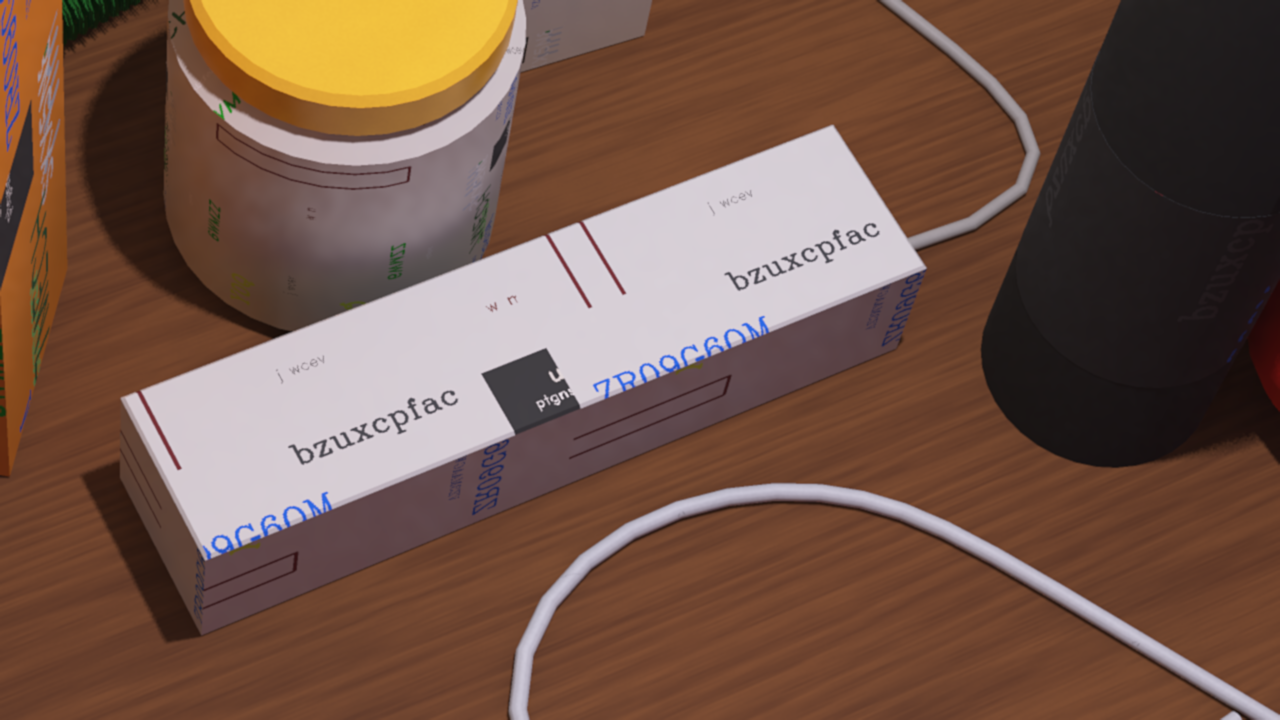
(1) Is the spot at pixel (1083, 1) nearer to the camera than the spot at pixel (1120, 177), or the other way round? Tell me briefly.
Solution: The spot at pixel (1120, 177), by the look of it.
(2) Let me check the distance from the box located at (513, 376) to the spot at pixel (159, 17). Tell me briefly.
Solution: I get 15.9 cm.
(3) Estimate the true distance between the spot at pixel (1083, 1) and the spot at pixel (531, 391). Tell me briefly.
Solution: Best guess: 22.2 cm.
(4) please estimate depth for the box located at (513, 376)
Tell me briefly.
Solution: Estimated at 80.0 cm.
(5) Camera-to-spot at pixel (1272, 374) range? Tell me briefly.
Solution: The depth is 83.6 cm.
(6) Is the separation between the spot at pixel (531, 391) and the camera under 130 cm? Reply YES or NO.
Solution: YES.
